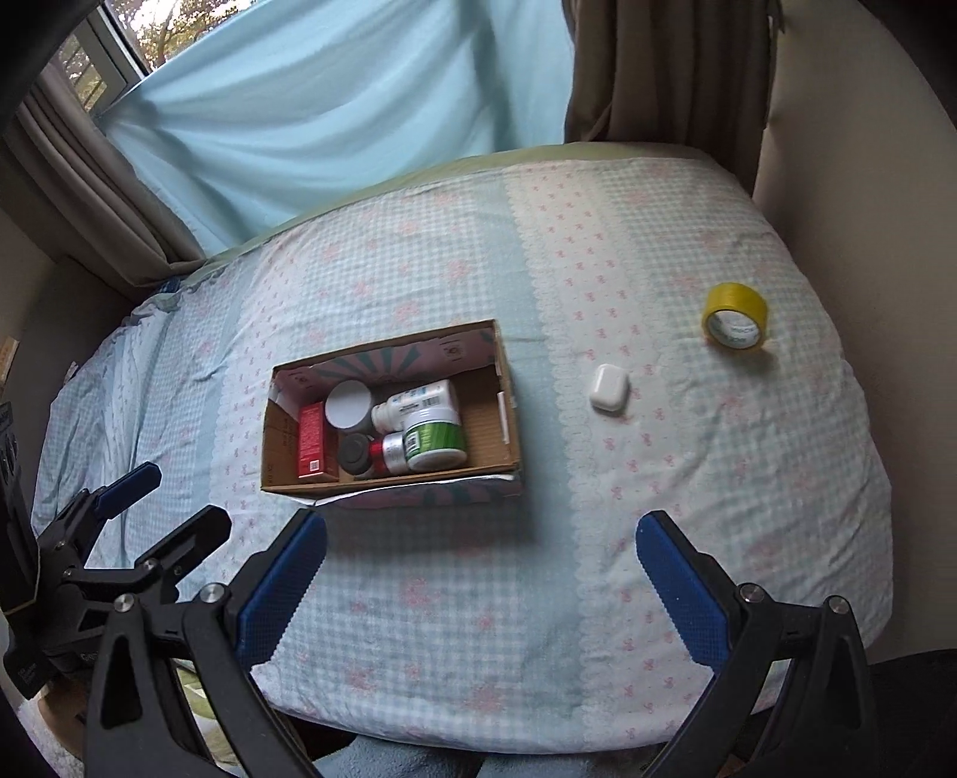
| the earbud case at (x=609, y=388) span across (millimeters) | 45 |
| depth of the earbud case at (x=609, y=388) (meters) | 0.42 |
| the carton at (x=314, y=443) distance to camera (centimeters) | 45 |
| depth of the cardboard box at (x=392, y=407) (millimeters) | 438 |
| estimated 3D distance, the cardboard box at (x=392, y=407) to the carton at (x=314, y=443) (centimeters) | 12 |
